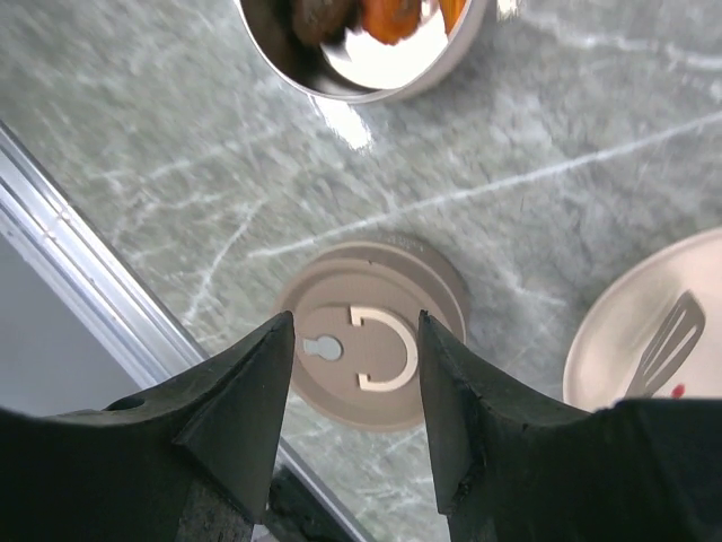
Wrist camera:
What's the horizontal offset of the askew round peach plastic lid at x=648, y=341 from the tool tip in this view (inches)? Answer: right: 7
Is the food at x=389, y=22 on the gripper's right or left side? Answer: right
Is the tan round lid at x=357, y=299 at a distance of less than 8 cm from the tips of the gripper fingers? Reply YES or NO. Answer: NO
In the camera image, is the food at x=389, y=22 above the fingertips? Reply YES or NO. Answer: YES
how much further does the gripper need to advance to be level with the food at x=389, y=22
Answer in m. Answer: 0.17
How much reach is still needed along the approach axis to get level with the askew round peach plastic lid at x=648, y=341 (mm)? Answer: 54
